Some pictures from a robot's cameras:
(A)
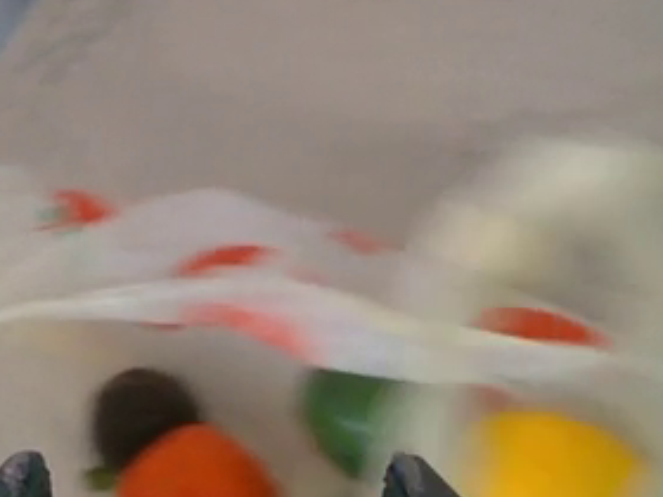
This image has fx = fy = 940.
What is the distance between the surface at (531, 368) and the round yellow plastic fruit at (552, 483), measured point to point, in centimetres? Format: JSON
{"answer_cm": 9.5}
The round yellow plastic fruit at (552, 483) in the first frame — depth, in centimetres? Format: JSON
{"answer_cm": 36.5}
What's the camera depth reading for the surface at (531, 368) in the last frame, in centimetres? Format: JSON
{"answer_cm": 28.8}
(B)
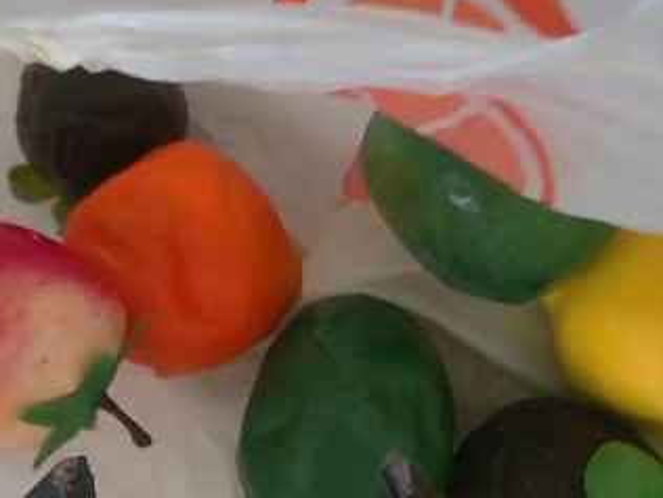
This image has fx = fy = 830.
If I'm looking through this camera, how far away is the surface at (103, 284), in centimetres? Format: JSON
{"answer_cm": 23.1}
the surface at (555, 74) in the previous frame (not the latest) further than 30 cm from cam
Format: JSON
{"answer": true}
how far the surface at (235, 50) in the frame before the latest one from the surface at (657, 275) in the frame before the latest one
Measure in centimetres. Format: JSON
{"answer_cm": 33.9}
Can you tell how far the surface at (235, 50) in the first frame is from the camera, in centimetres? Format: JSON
{"answer_cm": 66.9}
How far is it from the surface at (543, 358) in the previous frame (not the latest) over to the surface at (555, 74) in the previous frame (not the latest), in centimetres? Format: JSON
{"answer_cm": 30.5}
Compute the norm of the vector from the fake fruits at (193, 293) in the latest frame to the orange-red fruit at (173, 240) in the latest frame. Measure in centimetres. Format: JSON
{"answer_cm": 1.7}
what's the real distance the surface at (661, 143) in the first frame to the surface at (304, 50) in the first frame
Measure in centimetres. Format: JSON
{"answer_cm": 24.7}
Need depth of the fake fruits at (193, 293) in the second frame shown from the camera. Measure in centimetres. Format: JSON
{"answer_cm": 24.1}
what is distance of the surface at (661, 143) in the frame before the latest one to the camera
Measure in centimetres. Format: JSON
{"answer_cm": 50.4}
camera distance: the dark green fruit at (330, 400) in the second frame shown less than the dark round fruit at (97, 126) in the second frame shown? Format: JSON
{"answer": true}
